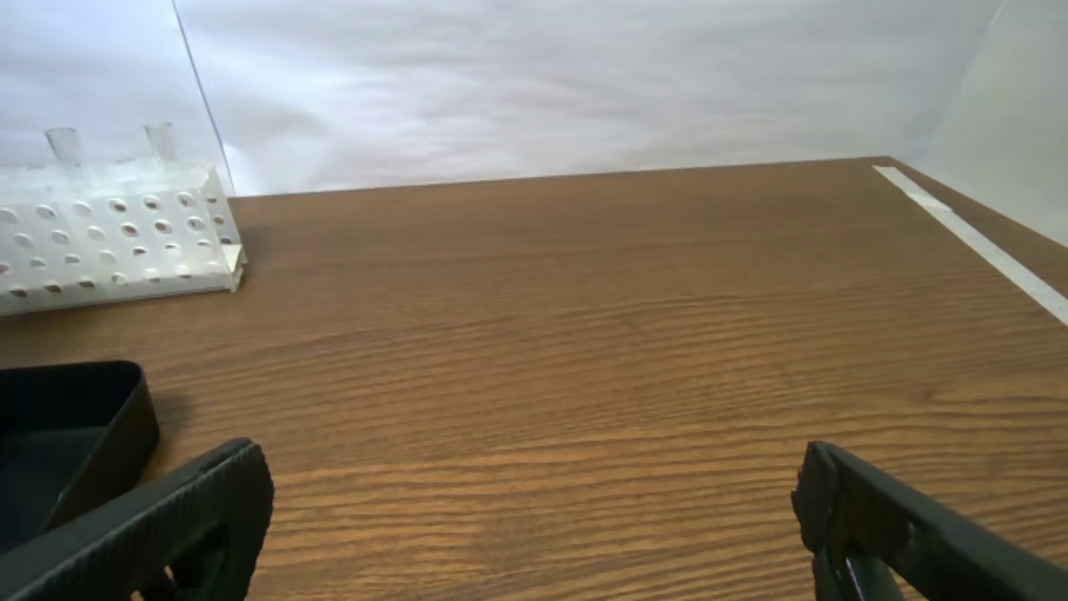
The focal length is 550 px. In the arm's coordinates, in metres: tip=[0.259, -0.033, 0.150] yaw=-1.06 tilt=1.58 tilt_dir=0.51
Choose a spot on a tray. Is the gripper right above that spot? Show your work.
Tray: pixel (67, 419)
Where the gripper would land: below the image
Offset right in the image: about -0.272 m
Offset up in the image: about 0.134 m
Image right, in the arm's axes = (cos(yaw), sin(yaw)) = (cos(-1.06), sin(-1.06)) = (0.489, -0.872)
Image up, in the arm's axes = (-sin(yaw), cos(yaw)) = (0.872, 0.489)
Move = offset right * image right + offset up * image up = -0.272 * (0.489, -0.872) + 0.134 * (0.872, 0.489) = (-0.016, 0.303) m
Goal = tip + move = (0.259, -0.033) + (-0.016, 0.303) = (0.243, 0.270) m
Length of the move = sqrt((-0.016)^2 + 0.303^2) = 0.303 m
Lined up (within 0.02 m)? 0.303 >= 0.02, so no
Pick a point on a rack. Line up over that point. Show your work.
Rack: pixel (115, 244)
Where the gripper would land: below the image
Offset right in the image: about -0.321 m
Offset up in the image: about 0.266 m
Image right, in the arm's axes = (cos(yaw), sin(yaw)) = (cos(-1.06), sin(-1.06)) = (0.489, -0.872)
Image up, in the arm's axes = (-sin(yaw), cos(yaw)) = (0.872, 0.489)
Move = offset right * image right + offset up * image up = -0.321 * (0.489, -0.872) + 0.266 * (0.872, 0.489) = (0.075, 0.410) m
Goal = tip + move = (0.259, -0.033) + (0.075, 0.410) = (0.334, 0.377) m
Length of the move = sqrt(0.075^2 + 0.410^2) = 0.417 m
Already lined up (within 0.02 m)? 0.417 >= 0.02, so no
